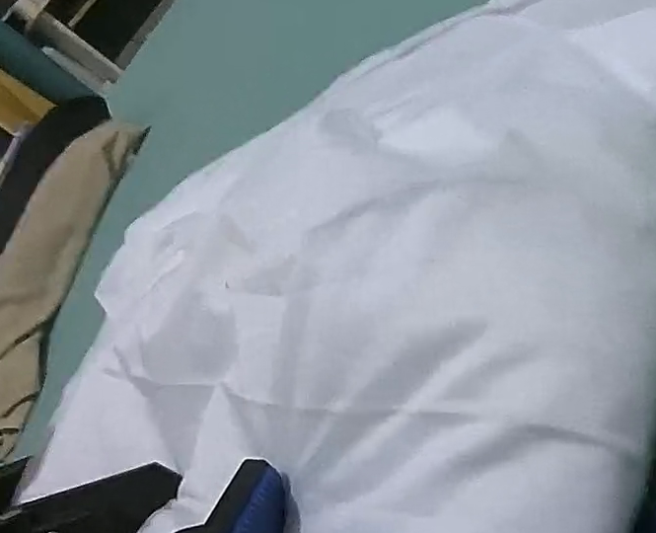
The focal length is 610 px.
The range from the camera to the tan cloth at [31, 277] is 469 millimetres.
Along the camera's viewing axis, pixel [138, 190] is 447 millimetres out.
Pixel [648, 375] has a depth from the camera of 89 millimetres.
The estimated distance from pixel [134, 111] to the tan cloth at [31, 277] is 250 millimetres.
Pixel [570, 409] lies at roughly 86 millimetres from the camera.
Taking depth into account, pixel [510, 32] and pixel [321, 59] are 151 millimetres apart.
